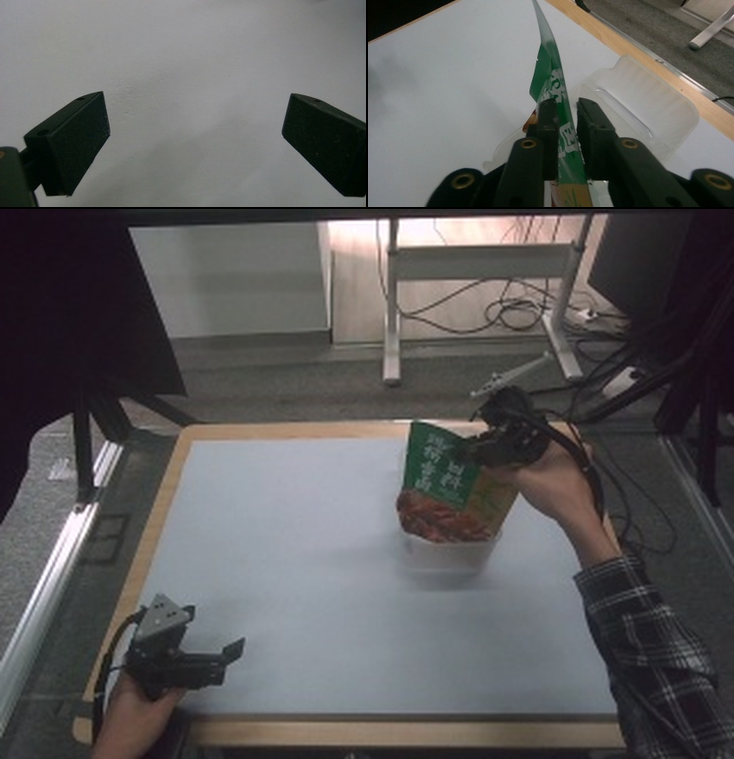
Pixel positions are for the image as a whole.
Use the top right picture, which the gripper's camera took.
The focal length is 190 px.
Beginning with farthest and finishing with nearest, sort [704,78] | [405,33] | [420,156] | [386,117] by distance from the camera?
[704,78], [405,33], [386,117], [420,156]

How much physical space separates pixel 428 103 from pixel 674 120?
0.40 m

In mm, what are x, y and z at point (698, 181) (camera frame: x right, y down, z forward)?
(45, 24, 56)

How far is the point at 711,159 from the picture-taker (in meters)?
0.29

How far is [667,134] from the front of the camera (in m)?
0.27

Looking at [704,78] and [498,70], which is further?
[704,78]

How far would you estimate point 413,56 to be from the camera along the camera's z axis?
0.39 meters

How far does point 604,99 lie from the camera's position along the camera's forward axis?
329 mm

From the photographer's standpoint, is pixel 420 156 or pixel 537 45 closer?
pixel 420 156

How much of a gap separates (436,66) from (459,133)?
16.1 centimetres

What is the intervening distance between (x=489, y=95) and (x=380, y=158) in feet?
0.65

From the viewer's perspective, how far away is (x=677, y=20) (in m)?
1.28

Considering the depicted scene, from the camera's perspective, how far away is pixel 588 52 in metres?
0.38

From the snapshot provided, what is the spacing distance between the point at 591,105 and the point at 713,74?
1378 millimetres

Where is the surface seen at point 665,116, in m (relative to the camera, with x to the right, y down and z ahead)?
(0.164, 0.018, 0.268)

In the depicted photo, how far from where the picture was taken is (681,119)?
24.0 centimetres

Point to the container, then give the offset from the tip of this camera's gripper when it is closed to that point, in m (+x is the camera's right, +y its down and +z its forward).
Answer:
(643, 107), offset (0.137, 0.000, 0.181)

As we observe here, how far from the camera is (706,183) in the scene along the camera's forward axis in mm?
55
